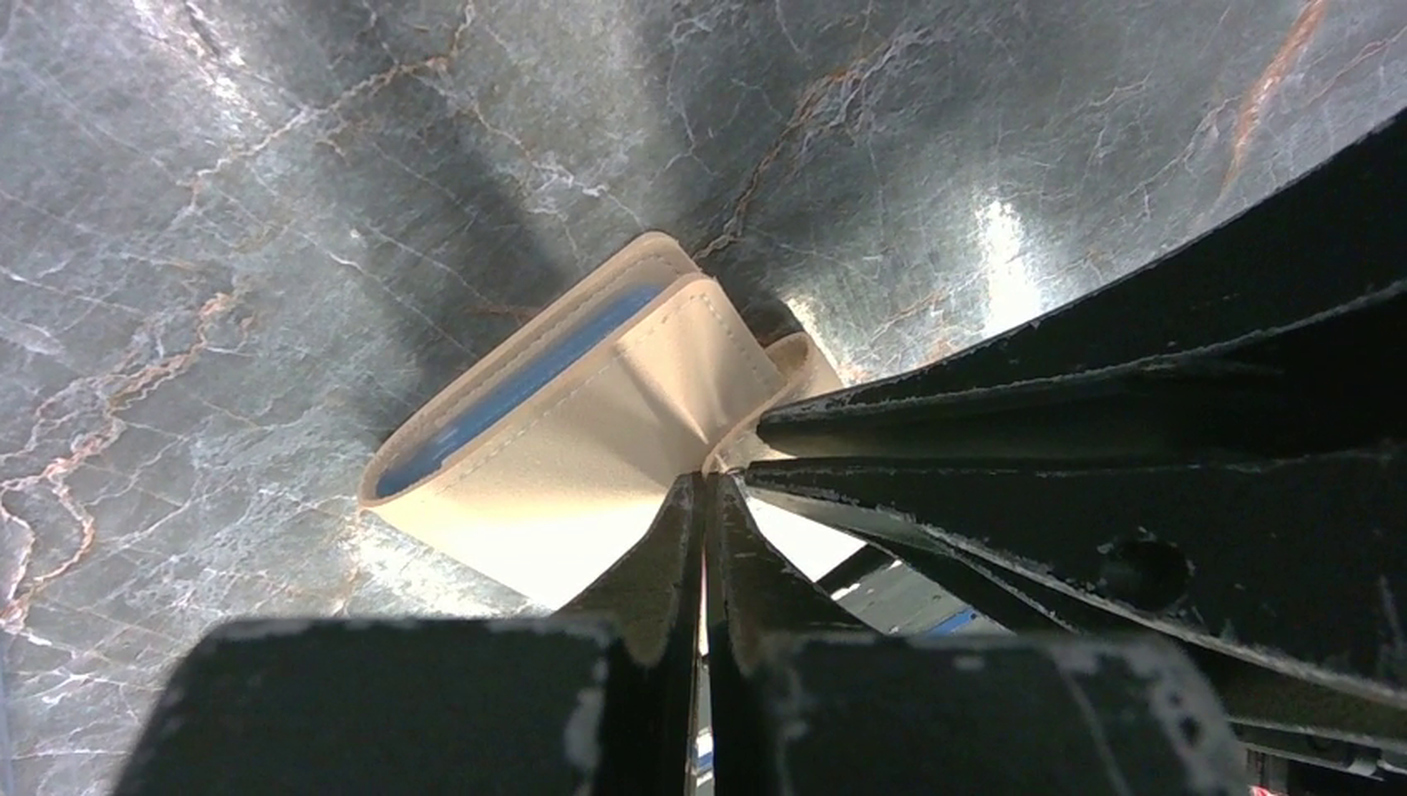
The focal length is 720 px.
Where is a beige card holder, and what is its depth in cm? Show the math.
Location: (535, 504)
Edges: (444, 551), (739, 318)
Size in the image = √((739 − 444)² + (551 − 318)²) = 376 px
Real size ≈ 7.4 cm
Distance from the camera = focal length × real size ÷ size in the image = 720 × 7.4 ÷ 376 = 14.2 cm
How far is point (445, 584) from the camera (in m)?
0.172
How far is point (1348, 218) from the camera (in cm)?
6.8
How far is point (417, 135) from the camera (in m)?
0.107
